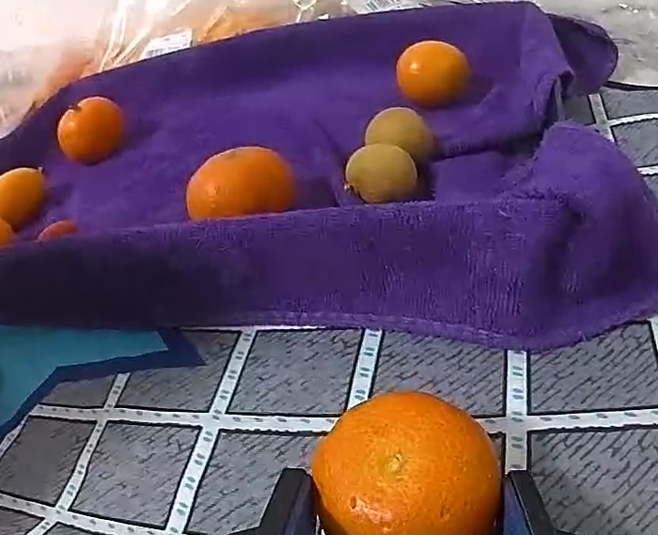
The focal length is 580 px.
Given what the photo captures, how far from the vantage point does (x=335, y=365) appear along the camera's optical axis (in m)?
0.168

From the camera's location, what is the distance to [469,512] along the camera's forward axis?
0.099 metres

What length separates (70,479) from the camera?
15.9cm

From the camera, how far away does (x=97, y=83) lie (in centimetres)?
37.7

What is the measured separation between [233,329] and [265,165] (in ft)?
0.198

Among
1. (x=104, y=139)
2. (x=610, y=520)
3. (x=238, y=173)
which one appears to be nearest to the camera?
(x=610, y=520)

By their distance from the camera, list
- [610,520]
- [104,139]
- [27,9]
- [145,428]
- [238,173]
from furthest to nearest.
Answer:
1. [27,9]
2. [104,139]
3. [238,173]
4. [145,428]
5. [610,520]

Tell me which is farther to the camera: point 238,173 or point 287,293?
point 238,173

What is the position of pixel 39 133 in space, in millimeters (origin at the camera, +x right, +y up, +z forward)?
(-200, 96, 356)

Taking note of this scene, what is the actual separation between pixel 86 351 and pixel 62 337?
19 millimetres

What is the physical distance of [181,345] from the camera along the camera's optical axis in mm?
193

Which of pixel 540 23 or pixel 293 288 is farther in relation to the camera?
pixel 540 23

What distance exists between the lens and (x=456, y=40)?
296mm

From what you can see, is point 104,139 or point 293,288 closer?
point 293,288

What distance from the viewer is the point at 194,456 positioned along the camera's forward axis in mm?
155

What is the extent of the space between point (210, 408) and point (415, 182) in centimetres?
10.7

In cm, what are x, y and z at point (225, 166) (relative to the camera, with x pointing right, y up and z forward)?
(-3.8, 3.7, 20.9)

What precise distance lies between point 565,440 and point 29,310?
0.673 feet

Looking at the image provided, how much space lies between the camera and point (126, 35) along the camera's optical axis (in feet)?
1.457

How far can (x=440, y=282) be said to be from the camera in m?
0.157

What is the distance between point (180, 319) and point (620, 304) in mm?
142

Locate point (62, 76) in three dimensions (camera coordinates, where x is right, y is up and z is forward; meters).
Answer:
(-0.233, 0.169, 0.447)

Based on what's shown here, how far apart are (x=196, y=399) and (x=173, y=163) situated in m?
0.161
